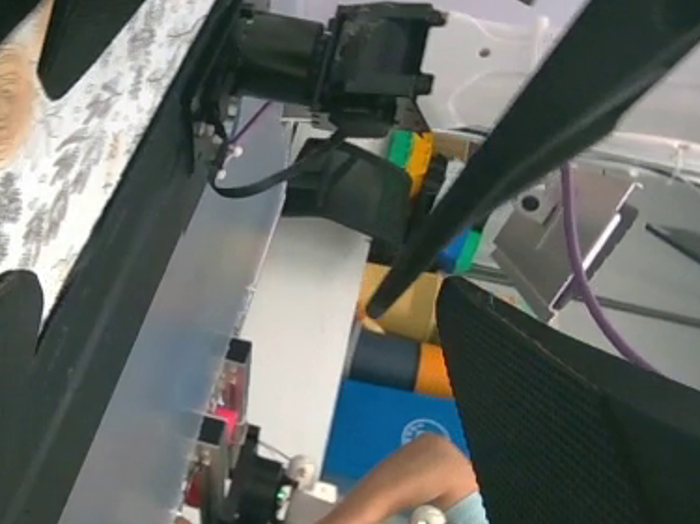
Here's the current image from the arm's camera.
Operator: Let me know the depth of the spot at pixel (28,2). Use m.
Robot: 0.222m
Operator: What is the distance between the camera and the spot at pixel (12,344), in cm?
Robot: 12.7cm
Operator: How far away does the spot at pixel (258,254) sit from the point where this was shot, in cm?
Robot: 95.6cm
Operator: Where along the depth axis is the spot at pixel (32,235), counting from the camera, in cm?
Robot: 27.0cm
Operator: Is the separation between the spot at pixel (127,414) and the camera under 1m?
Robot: Yes
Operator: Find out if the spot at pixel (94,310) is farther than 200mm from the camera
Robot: Yes
